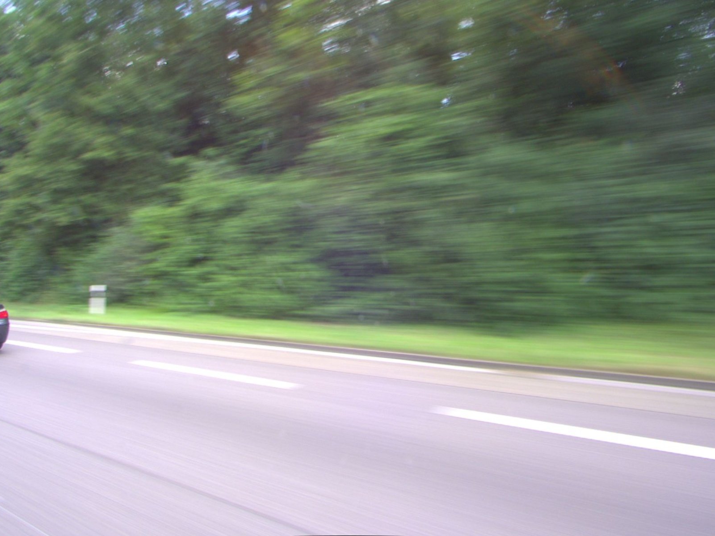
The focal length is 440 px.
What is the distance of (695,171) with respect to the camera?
10.1 metres

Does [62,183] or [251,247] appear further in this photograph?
[62,183]

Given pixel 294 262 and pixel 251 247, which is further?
pixel 251 247

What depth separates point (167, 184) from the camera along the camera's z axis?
70.9 ft

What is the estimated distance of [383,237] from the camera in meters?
11.5

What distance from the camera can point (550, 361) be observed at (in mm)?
7424

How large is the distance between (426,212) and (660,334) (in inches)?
229

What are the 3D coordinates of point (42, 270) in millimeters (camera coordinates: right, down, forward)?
(-15904, 128, 21745)

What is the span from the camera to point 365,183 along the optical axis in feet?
41.3

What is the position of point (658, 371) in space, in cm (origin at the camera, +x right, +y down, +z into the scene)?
(444, 148, 658)

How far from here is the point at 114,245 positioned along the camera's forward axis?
18.6m

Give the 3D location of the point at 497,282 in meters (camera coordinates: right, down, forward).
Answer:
(3.12, 0.32, 9.89)

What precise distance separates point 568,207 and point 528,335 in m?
3.08

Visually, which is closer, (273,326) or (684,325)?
(684,325)

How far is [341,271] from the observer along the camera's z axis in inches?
497

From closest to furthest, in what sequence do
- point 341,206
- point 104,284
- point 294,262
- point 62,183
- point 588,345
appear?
point 588,345
point 341,206
point 294,262
point 104,284
point 62,183

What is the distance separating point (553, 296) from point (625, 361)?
2.54 m

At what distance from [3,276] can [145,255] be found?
43.1ft

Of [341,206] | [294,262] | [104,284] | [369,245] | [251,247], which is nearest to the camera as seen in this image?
[369,245]

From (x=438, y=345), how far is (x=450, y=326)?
198 cm

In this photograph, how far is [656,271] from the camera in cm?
888

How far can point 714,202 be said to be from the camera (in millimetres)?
8799

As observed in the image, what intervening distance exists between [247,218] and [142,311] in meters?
5.30
